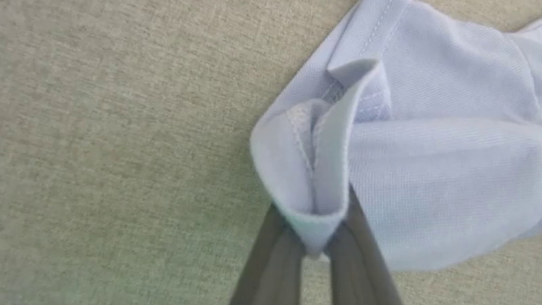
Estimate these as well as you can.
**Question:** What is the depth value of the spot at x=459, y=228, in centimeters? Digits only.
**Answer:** 13.5

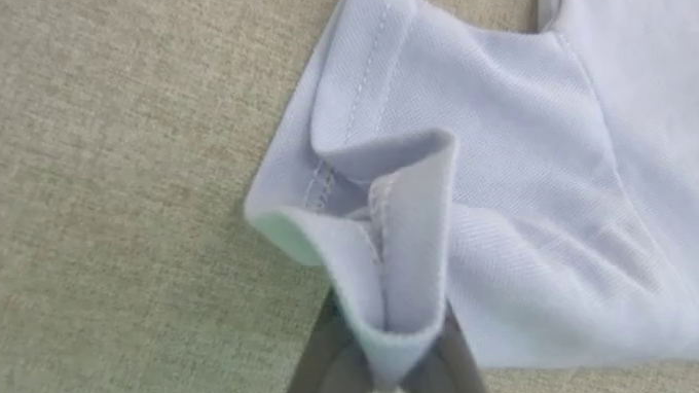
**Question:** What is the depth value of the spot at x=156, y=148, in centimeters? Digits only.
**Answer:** 13.2

